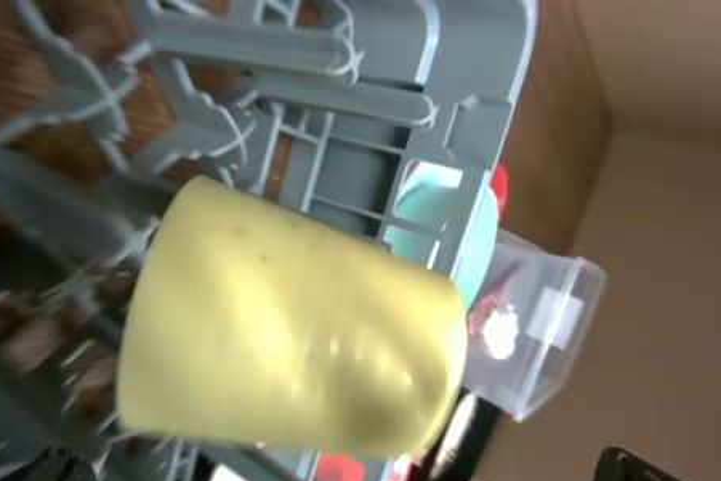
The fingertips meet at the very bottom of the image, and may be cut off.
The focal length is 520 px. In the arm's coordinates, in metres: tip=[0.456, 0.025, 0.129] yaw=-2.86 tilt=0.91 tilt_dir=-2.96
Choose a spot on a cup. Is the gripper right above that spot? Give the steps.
Cup: at (287, 321)
Where the gripper would land: (145, 348)
Gap right in the image ≈ 0.024 m
Gap up in the image ≈ 0.007 m
Image right, in the arm's axes = (cos(yaw), sin(yaw)) = (cos(-2.86), sin(-2.86)) = (-0.961, -0.278)
Image up, in the arm's axes = (-sin(yaw), cos(yaw)) = (0.278, -0.961)
Move = gap right · image right + gap up · image up = 0.024 · (-0.961, -0.278) + 0.007 · (0.278, -0.961) = (-0.021, -0.013) m
New position = tip + move = (0.456, 0.025) + (-0.021, -0.013) = (0.435, 0.012) m
Length of the move = √((-0.021)² + (-0.013)²) = 0.025 m
Lined up (within 0.02 m)? 0.025 ≥ 0.02, so no
